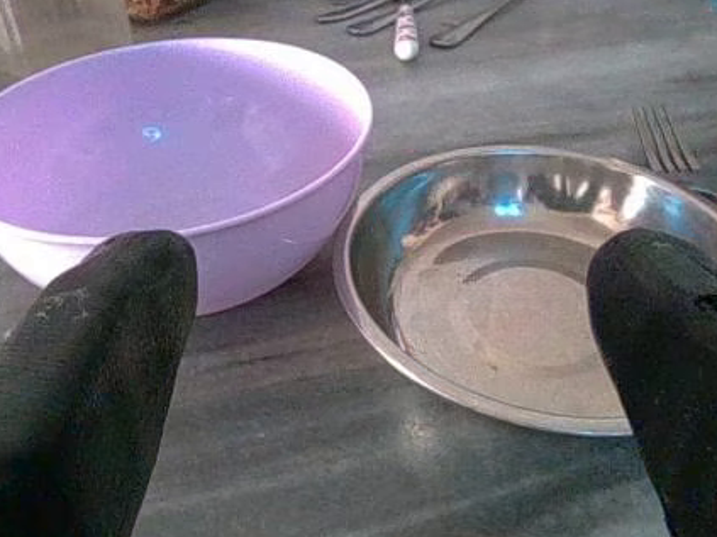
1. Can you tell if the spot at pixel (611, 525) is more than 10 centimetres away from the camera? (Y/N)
Y
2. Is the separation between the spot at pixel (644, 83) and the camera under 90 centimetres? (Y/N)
Y
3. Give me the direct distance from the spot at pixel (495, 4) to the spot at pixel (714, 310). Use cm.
45.8 centimetres
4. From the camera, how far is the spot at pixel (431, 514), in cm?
18.6 centimetres
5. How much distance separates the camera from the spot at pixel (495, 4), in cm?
48.5 centimetres
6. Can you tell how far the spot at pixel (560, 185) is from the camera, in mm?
264 millimetres
